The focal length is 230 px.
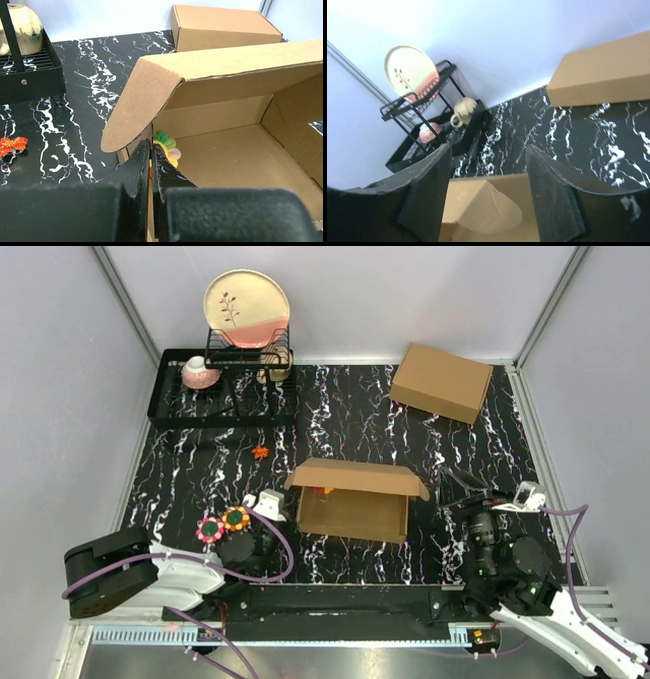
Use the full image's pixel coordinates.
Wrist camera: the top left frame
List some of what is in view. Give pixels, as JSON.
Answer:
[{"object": "colourful toy", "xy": [167, 145]}]

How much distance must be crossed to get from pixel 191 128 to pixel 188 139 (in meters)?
0.019

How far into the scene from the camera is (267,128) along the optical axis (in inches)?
15.42

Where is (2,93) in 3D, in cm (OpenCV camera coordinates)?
(-24.0, -4.2, 33.7)

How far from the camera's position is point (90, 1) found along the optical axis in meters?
0.574

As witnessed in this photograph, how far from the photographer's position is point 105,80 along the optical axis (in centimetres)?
46.4

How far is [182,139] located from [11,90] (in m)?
0.272

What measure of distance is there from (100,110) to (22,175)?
0.520 feet

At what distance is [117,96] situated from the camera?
429mm

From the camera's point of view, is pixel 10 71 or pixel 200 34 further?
pixel 200 34

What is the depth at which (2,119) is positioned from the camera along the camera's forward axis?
1.180 feet

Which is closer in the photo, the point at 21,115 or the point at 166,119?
the point at 166,119

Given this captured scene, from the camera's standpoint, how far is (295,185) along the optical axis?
0.317 metres

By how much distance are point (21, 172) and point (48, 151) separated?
44 millimetres

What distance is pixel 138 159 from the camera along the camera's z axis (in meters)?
0.108

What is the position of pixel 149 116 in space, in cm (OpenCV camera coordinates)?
(-0.7, -0.3, 12.9)

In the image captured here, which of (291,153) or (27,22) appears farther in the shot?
(27,22)

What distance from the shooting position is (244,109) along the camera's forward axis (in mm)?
364
